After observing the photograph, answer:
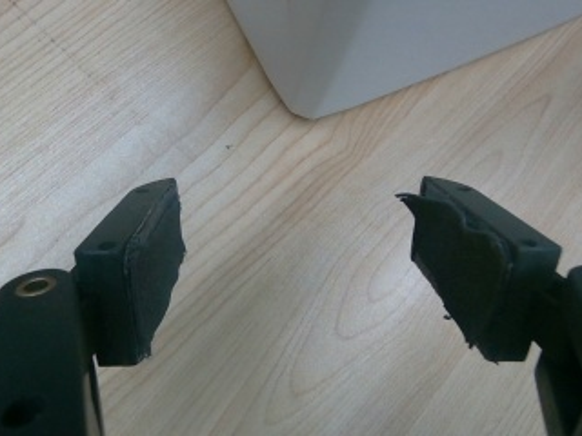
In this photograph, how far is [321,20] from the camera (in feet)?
0.437

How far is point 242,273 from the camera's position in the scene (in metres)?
0.173

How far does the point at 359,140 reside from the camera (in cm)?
19.8

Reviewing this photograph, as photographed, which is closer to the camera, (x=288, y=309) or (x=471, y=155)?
(x=288, y=309)

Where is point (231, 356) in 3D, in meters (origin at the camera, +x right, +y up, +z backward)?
(-0.025, -0.058, -0.164)

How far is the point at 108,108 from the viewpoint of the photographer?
18.0 cm

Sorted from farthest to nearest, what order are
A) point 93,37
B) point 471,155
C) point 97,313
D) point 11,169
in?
point 471,155 → point 93,37 → point 11,169 → point 97,313

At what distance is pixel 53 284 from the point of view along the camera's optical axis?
71 millimetres

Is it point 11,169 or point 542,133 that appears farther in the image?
point 542,133

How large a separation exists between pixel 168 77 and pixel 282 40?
2.53 inches

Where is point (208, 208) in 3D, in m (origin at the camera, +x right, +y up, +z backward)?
(-0.038, 0.004, -0.177)

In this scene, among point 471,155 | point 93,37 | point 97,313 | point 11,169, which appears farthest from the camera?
point 471,155

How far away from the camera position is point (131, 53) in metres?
0.188

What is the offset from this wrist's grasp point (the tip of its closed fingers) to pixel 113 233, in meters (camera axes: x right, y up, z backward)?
(-0.036, -0.008, 0.029)

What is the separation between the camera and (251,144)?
0.616 ft

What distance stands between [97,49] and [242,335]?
0.151 m

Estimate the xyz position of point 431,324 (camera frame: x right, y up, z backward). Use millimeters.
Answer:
(64, -49, -183)

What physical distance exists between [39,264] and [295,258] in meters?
0.109

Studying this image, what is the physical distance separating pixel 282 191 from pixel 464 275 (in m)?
0.108

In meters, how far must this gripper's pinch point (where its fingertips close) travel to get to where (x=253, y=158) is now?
0.084

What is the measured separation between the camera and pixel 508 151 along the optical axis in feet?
0.693

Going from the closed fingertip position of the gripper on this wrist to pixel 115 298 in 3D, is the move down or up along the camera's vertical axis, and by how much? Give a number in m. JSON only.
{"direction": "down", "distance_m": 0.020}

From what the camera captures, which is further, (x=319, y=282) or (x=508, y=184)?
(x=508, y=184)

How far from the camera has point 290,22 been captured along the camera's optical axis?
0.477 feet

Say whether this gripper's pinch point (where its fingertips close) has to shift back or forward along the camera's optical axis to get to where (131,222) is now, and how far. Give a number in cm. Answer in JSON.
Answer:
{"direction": "back", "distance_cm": 2.5}

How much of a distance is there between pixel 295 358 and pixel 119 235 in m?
0.113

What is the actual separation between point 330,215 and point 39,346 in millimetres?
142
